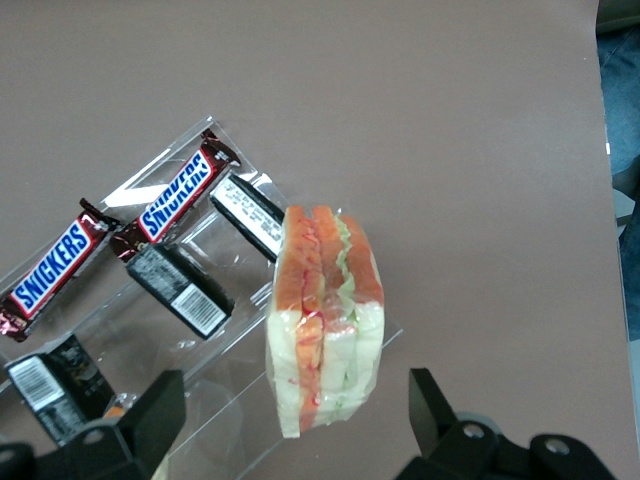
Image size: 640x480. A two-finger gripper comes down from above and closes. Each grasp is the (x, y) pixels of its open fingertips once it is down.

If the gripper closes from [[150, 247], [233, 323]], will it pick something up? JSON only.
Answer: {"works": false, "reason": "blocked"}

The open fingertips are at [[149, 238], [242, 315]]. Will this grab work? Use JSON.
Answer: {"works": false, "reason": "blocked"}

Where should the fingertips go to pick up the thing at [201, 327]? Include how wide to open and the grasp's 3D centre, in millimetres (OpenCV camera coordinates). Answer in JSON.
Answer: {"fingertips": [[164, 310], [214, 259]], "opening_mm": 53, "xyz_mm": [-101, 33, 289]}

